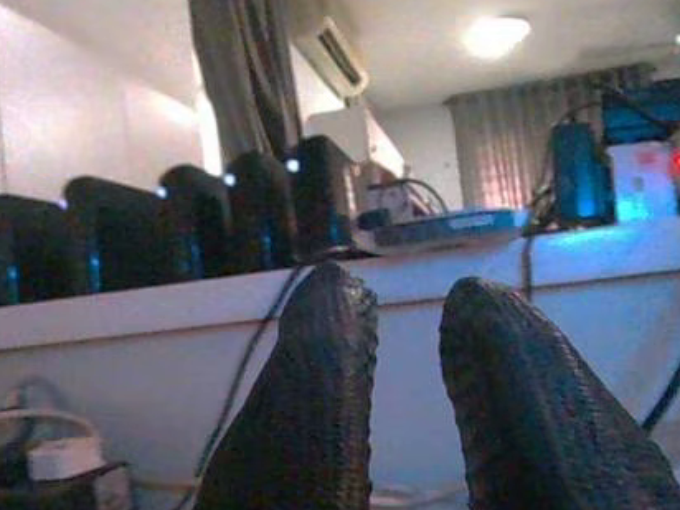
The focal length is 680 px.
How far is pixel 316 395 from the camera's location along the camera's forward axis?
70 mm

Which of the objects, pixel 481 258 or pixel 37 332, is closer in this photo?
pixel 481 258

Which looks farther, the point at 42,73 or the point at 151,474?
the point at 42,73

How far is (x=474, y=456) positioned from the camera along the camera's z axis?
0.244ft

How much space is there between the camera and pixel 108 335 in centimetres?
54.5

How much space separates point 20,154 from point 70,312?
307mm

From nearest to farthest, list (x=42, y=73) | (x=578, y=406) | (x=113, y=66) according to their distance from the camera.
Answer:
(x=578, y=406) < (x=42, y=73) < (x=113, y=66)

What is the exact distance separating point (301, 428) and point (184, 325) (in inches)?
18.87

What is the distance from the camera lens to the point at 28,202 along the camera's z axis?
64.0 centimetres

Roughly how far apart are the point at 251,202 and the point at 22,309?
0.211 metres

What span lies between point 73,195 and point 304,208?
210 mm

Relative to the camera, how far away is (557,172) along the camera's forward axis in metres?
0.533

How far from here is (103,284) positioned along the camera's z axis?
0.593 meters

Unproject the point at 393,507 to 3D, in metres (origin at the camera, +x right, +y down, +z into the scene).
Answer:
(0.040, 0.189, 0.496)

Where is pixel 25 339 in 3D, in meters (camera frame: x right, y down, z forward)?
(-0.263, 0.071, 0.562)

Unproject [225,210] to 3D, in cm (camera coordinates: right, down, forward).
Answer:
(-10.6, -4.1, 62.5)

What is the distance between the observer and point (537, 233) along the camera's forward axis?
47.0 cm

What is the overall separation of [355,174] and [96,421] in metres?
0.326

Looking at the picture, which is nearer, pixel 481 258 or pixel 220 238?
pixel 481 258

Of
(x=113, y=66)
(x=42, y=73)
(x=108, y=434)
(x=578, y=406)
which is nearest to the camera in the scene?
(x=578, y=406)

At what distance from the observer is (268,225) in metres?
0.589

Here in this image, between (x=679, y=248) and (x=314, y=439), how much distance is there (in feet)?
1.443

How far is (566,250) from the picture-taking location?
1.510 ft
